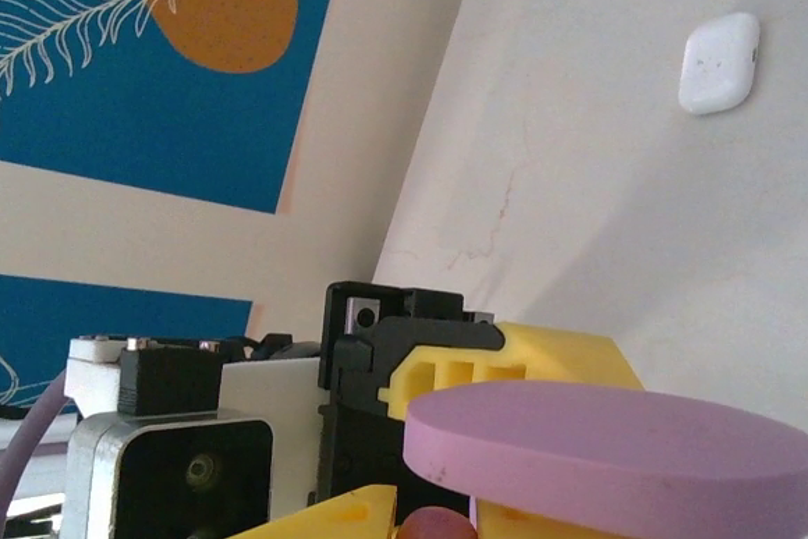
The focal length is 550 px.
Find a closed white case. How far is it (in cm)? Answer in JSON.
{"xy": [718, 63], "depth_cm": 34.2}
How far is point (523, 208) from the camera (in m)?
0.504
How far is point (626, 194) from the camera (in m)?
0.412
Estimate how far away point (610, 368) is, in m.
0.121
